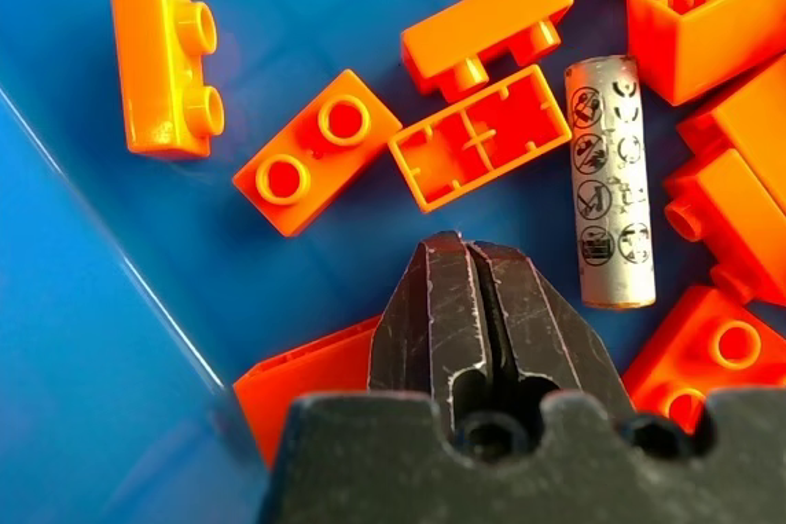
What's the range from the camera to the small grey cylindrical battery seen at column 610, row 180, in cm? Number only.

10.1

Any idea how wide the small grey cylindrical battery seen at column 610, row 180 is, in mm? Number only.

13

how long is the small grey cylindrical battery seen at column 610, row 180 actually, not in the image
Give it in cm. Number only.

4.7

